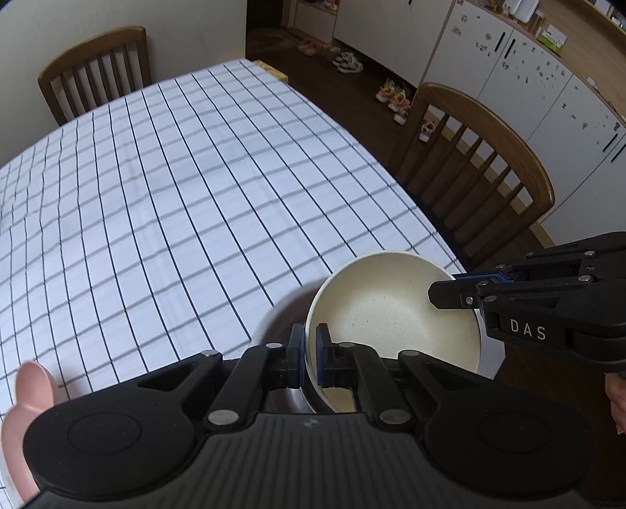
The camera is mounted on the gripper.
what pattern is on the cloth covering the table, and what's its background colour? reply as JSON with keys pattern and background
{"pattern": "grid of dark lines", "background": "white"}
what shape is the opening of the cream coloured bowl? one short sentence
The opening is round.
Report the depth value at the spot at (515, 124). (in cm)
roughly 123.9 cm
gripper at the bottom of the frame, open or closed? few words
nearly closed
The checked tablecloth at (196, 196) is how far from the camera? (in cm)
roughly 35.4 cm
